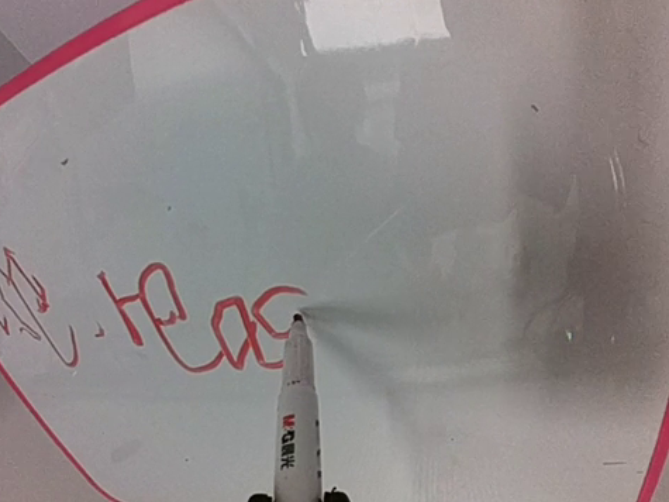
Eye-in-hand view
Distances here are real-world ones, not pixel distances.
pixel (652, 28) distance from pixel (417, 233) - 76 mm
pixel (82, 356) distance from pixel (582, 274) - 210 mm
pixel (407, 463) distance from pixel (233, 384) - 75 mm
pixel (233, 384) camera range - 180 mm
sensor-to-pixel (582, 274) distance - 115 mm
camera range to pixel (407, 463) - 176 mm
